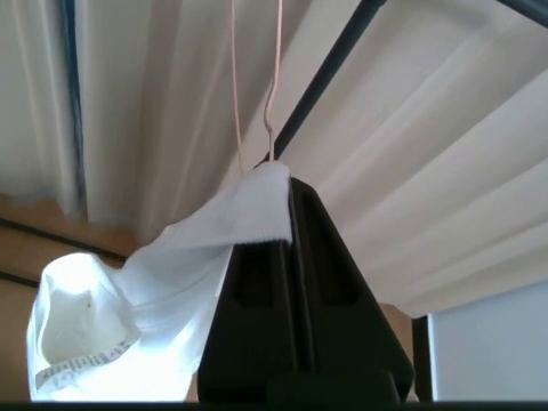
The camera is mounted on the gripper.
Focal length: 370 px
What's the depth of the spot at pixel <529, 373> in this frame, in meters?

1.094 meters

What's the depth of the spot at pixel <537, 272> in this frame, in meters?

1.107 meters

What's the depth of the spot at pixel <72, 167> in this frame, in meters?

1.003 meters

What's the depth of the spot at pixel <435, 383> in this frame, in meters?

1.376 meters

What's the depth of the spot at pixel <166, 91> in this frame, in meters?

0.727 meters

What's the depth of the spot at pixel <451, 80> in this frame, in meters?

0.648 meters

